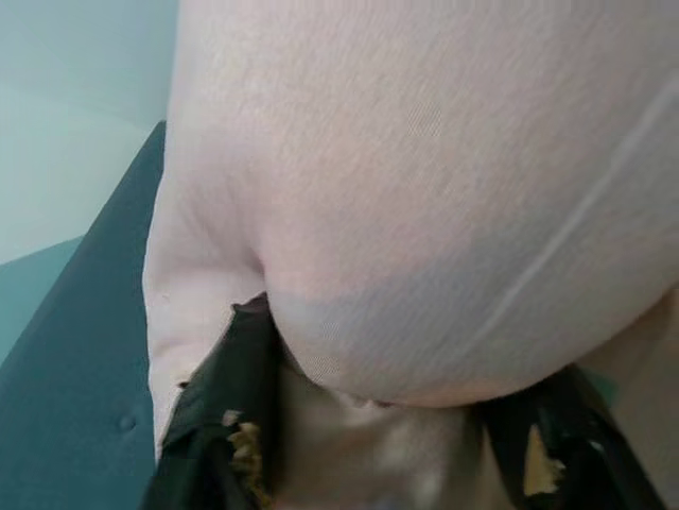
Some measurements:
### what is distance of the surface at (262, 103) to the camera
65 millimeters

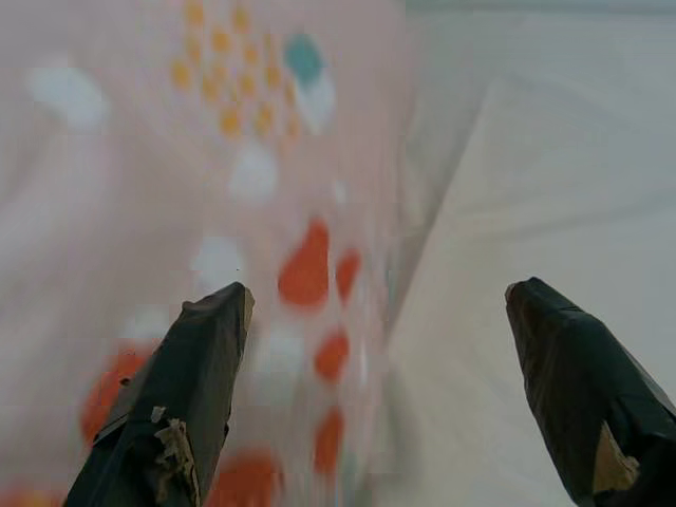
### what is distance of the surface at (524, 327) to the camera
97 millimeters

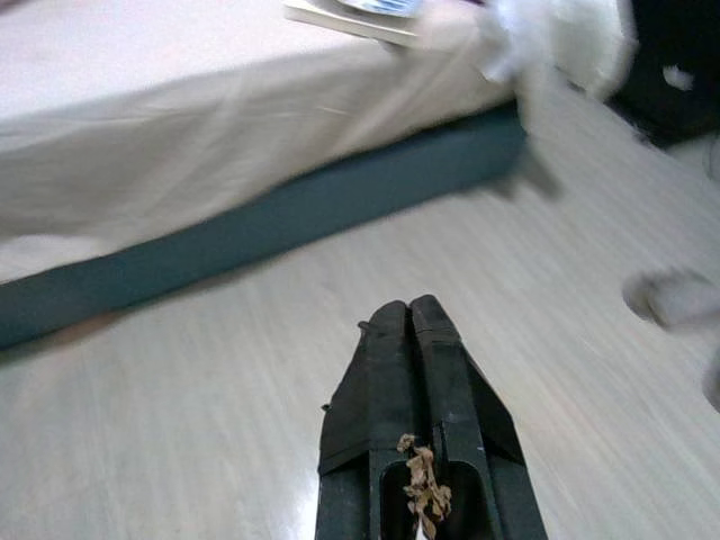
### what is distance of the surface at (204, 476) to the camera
732 millimeters

